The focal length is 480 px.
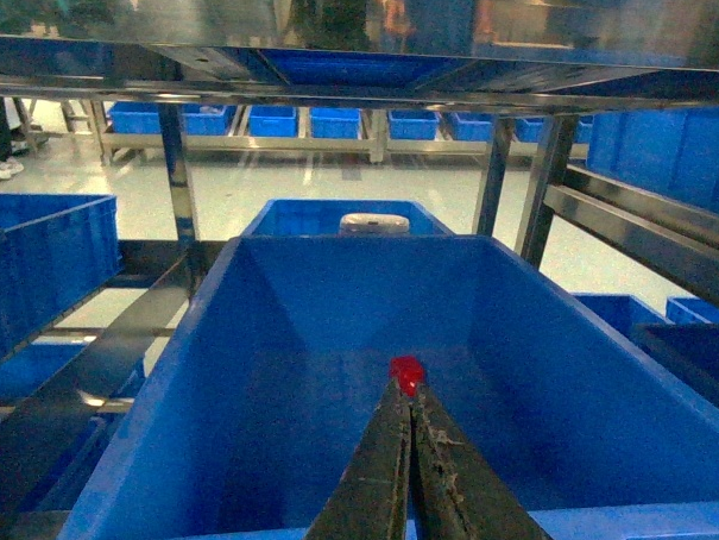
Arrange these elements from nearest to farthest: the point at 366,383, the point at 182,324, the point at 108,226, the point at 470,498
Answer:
the point at 470,498 < the point at 182,324 < the point at 366,383 < the point at 108,226

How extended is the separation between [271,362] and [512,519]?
1.986 feet

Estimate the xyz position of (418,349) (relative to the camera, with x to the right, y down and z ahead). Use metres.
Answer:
(0.087, 0.116, 0.692)

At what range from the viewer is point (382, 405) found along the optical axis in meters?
0.087

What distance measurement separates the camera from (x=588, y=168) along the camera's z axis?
42.94 inches

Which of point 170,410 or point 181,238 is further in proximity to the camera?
point 181,238

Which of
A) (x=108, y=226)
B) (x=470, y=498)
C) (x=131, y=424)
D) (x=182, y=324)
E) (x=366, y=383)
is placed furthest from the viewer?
(x=108, y=226)

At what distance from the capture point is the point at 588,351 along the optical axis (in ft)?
1.307

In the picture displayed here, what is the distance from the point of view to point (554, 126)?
0.946m

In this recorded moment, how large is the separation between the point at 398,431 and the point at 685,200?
911mm

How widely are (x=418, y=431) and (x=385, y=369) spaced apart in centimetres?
57.1

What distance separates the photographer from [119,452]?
0.783 ft

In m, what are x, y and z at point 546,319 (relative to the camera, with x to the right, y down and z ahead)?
(0.187, 0.050, 0.474)

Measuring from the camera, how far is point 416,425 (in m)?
0.084

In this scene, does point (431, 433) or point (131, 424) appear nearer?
point (431, 433)

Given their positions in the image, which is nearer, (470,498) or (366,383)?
(470,498)

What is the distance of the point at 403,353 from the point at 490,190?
51.9 cm

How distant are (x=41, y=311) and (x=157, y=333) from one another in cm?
18.0

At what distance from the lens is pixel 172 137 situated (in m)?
0.948

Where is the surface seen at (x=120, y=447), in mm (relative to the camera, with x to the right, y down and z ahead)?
(-123, 92, 242)

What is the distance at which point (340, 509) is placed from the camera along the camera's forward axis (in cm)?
6.4

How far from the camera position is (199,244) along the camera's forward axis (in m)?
1.070

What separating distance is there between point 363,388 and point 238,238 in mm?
251
